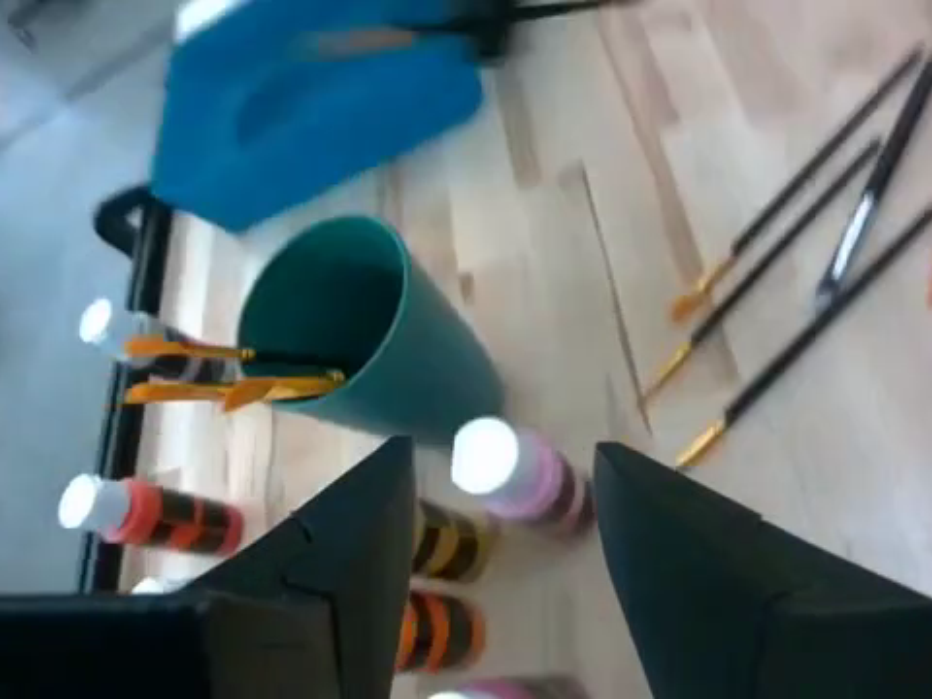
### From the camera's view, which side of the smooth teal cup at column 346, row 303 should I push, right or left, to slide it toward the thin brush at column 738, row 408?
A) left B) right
A

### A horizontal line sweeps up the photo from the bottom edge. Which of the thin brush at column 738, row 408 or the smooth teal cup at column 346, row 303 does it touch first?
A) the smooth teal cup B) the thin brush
B

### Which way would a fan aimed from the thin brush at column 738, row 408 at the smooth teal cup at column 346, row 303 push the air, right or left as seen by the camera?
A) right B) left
B

